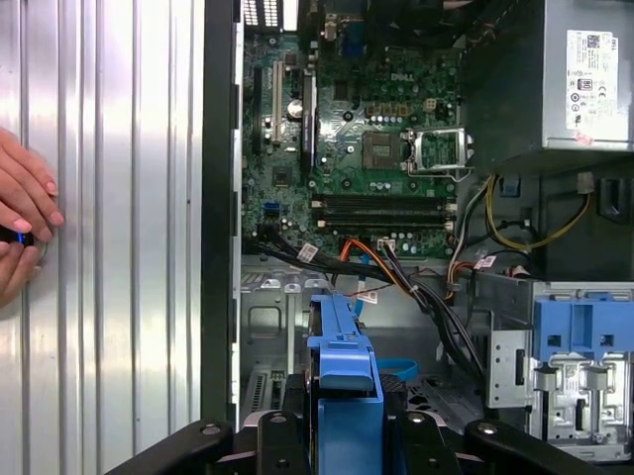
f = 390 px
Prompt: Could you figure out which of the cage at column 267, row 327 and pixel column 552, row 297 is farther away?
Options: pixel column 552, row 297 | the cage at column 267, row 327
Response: the cage at column 267, row 327

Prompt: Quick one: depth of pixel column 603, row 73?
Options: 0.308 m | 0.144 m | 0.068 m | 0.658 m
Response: 0.308 m

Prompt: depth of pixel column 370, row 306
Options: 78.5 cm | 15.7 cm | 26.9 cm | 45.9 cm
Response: 45.9 cm

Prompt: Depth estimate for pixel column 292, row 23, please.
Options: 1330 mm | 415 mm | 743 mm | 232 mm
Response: 415 mm

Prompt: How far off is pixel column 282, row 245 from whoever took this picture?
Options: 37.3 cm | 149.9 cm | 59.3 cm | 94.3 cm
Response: 37.3 cm

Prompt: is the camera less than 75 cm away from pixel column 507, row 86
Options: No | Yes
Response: Yes

